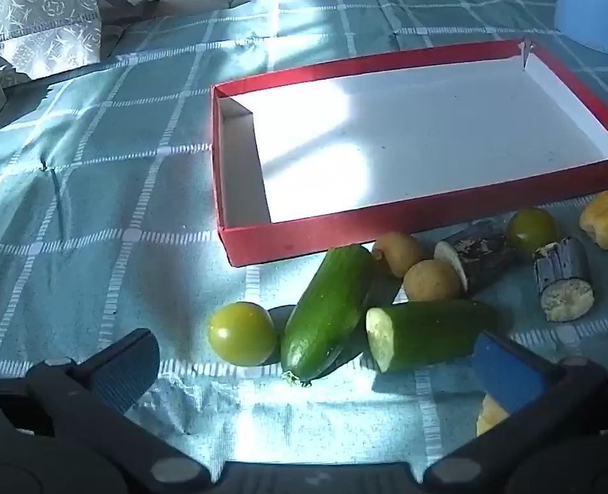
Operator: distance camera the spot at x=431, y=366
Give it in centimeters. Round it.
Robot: ~24 cm
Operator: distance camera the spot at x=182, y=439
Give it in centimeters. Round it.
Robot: ~22 cm
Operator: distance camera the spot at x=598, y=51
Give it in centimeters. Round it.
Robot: ~47 cm
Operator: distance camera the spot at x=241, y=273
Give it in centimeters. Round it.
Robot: ~30 cm
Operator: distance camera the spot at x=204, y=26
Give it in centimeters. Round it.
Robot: ~59 cm
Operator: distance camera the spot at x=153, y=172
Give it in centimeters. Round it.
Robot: ~37 cm
